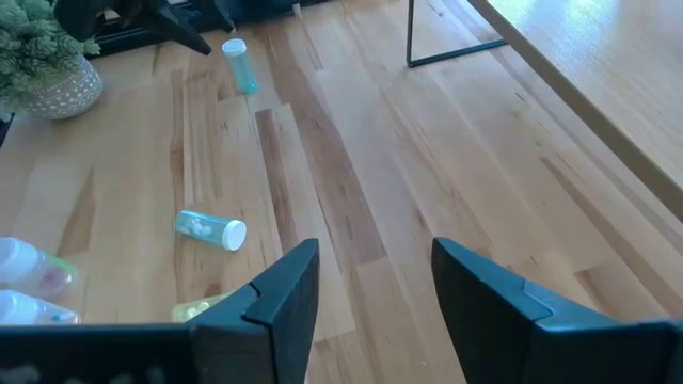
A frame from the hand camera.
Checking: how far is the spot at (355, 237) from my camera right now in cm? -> About 31.4 cm from the camera.
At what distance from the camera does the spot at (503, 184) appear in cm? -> Somewhere near 33.2 cm.
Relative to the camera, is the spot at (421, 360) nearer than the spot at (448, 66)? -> yep
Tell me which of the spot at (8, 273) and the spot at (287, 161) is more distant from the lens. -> The spot at (287, 161) is the more distant one.
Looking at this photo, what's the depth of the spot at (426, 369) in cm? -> I'd say 24.9 cm.
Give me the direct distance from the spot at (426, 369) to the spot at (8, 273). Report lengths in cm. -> roughly 32.2 cm
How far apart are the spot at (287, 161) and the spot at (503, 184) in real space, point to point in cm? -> ~21.9 cm
